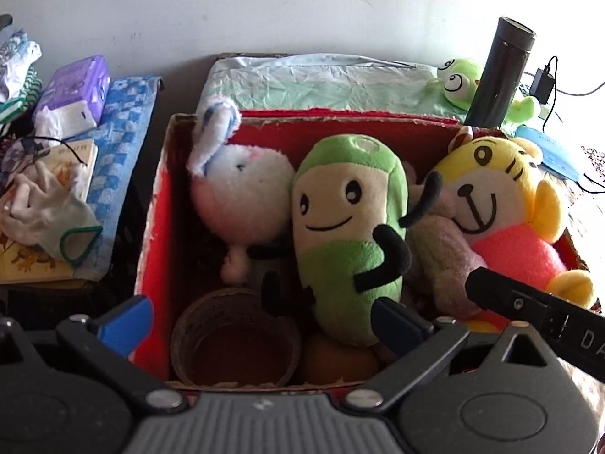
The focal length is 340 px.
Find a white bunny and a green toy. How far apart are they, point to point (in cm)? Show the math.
White bunny: at (241, 185), depth ≈ 22.2 cm
Green toy: at (351, 220), depth ≈ 19.0 cm
Offset across the image ≈ 6.8 cm
Depth offset = 22.2 − 19.0 = 3.2 cm
Total distance = √(offset across the image² + depth offset²) = √(6.8² + 3.2²) = 7.5 cm
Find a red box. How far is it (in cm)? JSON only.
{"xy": [167, 262], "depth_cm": 20.9}
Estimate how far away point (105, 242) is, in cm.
34.2
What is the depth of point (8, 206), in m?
0.333
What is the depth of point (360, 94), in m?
0.522
